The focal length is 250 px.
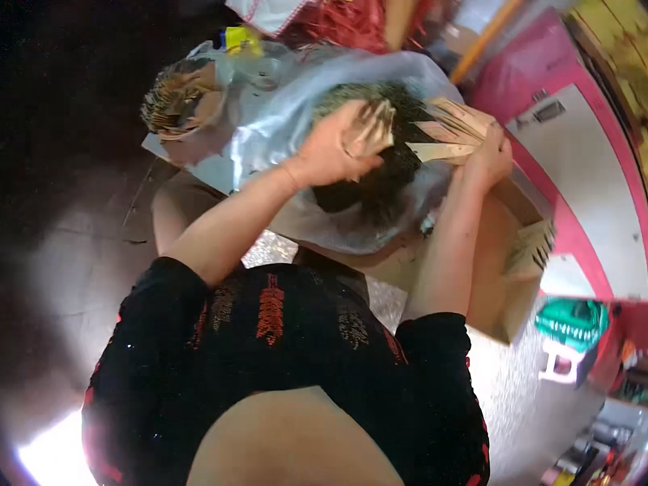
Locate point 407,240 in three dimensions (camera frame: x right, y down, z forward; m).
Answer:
(0.157, -0.005, 0.450)

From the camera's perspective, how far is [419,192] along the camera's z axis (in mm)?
400

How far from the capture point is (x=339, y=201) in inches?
15.82

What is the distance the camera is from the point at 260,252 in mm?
956

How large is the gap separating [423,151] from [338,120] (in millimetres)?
115

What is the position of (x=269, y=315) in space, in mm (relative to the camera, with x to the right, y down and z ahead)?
(-52, 68, 225)

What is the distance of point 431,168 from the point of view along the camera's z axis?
397mm

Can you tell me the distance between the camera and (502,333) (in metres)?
0.467

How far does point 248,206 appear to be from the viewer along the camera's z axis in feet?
0.889

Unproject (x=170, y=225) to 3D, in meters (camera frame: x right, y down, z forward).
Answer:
(-0.261, -0.028, 0.362)

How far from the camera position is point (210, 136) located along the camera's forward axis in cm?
40.8

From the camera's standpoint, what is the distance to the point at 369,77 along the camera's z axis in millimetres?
375

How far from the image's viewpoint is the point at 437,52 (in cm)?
58.4

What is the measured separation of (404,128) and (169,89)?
0.437 metres
